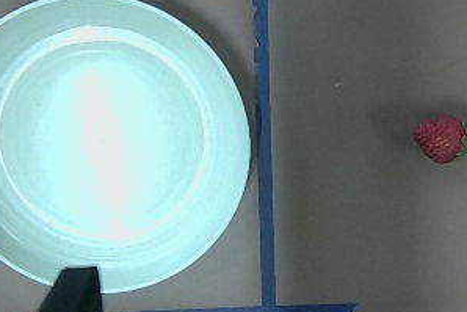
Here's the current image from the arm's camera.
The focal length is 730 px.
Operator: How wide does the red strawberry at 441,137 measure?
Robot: roughly 0.032 meters
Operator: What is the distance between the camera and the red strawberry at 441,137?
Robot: I'd say 0.462 meters.
